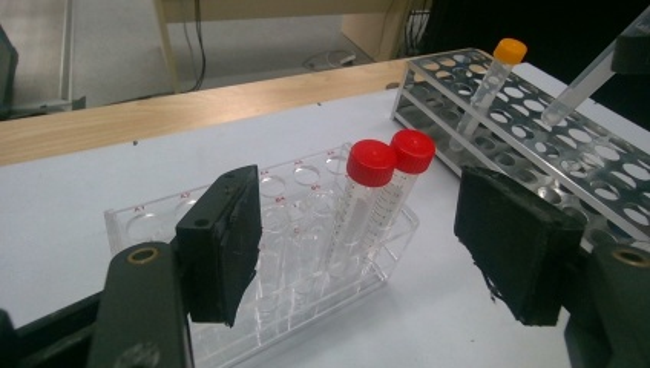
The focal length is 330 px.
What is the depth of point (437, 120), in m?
0.330
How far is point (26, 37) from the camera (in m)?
1.758
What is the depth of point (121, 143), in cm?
34.1
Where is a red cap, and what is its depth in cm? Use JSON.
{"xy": [371, 161], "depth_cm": 14.2}
